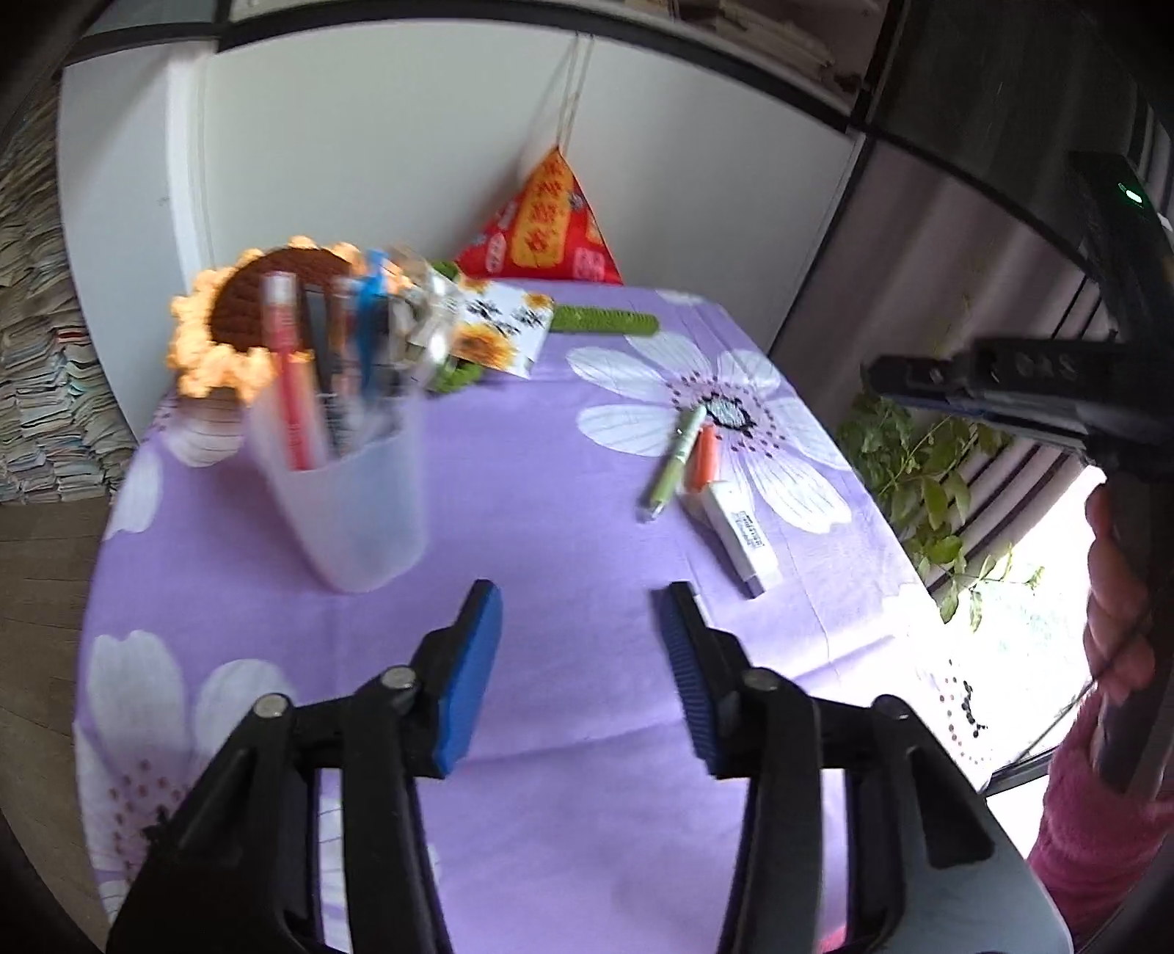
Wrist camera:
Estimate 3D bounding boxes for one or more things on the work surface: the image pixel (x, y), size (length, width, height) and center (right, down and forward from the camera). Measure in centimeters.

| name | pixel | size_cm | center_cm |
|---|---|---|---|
| translucent plastic cup | [357, 518] | [7.3, 4.0, 9.2] | [-10.8, 1.6, 17.8] |
| white tube | [755, 562] | [7.2, 2.5, 1.8] | [9.4, 3.8, 26.6] |

